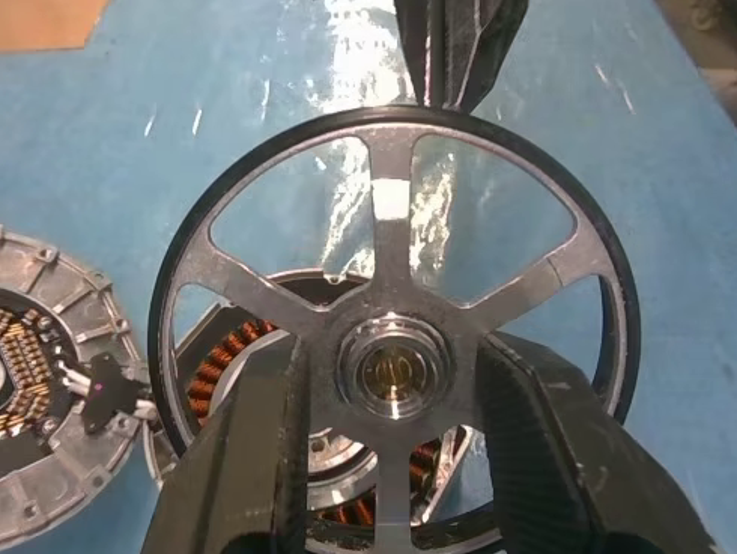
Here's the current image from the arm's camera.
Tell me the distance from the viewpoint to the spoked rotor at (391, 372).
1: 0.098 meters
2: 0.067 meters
1: 0.098 meters
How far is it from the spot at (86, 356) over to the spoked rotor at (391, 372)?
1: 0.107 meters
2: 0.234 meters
1: 0.107 meters
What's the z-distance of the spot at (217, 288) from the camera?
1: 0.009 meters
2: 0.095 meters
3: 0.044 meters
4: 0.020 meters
2: 0.095 meters
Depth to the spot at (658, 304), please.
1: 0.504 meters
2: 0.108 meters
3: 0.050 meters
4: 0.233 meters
4: 0.233 meters
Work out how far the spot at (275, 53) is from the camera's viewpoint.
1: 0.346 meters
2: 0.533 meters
1: 0.346 meters
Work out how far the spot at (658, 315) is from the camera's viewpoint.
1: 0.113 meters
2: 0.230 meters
2: 0.230 meters
